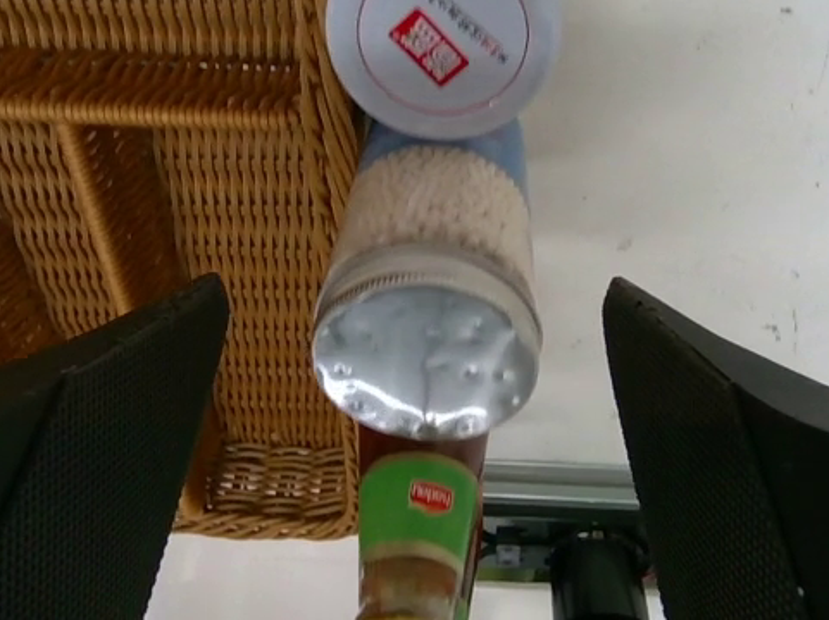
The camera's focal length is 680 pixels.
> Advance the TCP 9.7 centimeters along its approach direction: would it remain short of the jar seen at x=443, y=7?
no
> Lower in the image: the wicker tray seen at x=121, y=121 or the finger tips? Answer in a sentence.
The finger tips are lower in the image.
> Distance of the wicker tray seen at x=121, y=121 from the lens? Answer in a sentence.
It's 23.2 centimeters away.
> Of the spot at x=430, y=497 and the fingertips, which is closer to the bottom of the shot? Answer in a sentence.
The spot at x=430, y=497 is closer to the bottom edge than the fingertips.
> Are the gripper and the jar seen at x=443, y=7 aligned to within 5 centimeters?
yes
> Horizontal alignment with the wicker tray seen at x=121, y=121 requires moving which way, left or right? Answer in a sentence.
It's left for the wicker tray seen at x=121, y=121.
